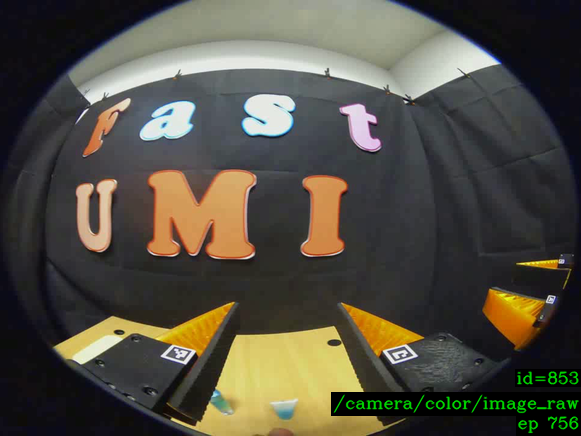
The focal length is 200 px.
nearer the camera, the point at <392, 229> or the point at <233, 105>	the point at <233, 105>
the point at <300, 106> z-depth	458 millimetres
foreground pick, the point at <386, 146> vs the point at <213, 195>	the point at <213, 195>
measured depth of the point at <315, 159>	454 millimetres
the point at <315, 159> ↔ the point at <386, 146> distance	263 millimetres
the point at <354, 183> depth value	485 millimetres
